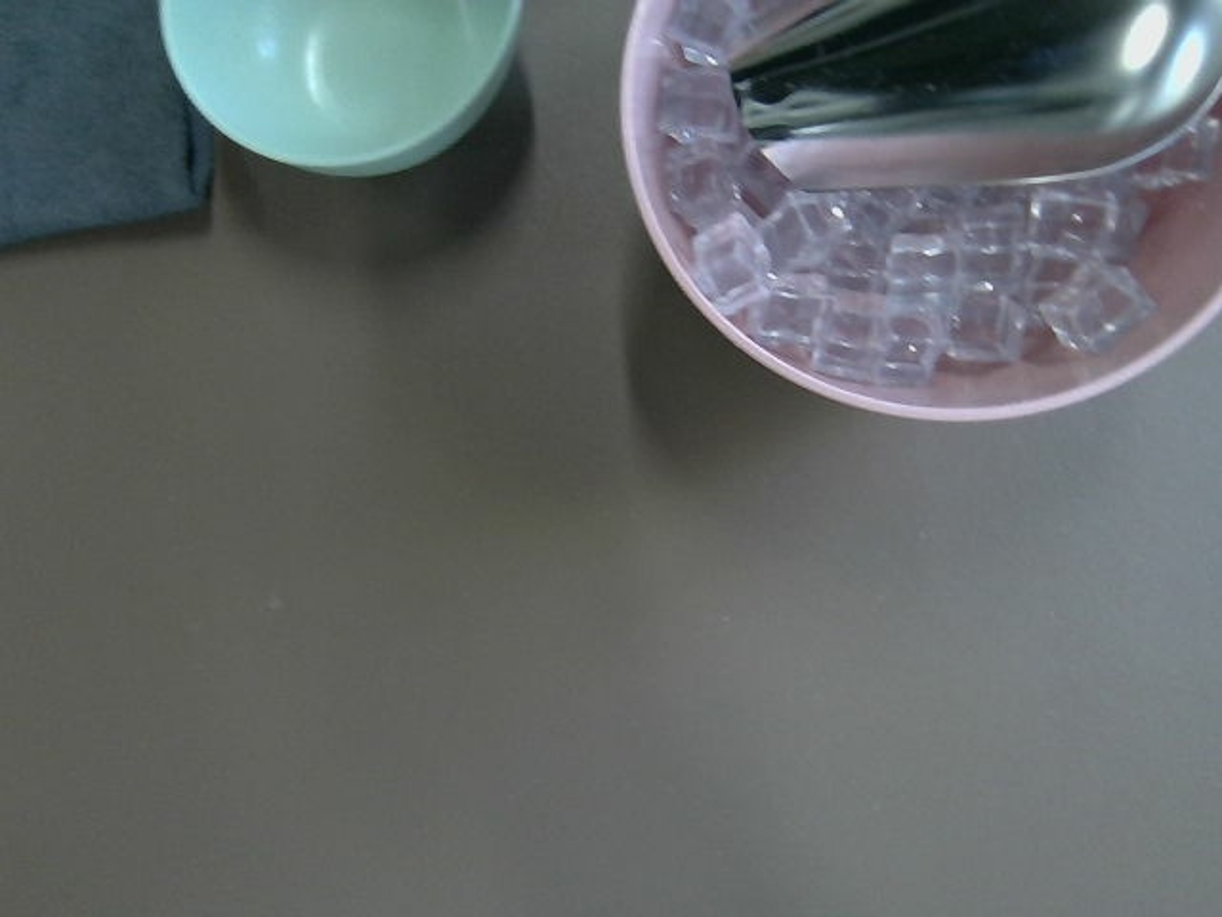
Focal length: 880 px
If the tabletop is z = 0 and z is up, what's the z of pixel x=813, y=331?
4.8 cm
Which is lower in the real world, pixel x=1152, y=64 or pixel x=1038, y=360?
Pixel x=1038, y=360
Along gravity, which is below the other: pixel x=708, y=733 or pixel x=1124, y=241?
Pixel x=708, y=733
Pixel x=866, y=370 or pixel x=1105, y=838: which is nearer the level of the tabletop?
Pixel x=1105, y=838
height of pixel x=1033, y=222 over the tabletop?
5.8 cm
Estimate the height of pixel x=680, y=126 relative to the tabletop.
5.6 cm
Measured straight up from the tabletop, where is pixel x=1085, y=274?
6.0 cm
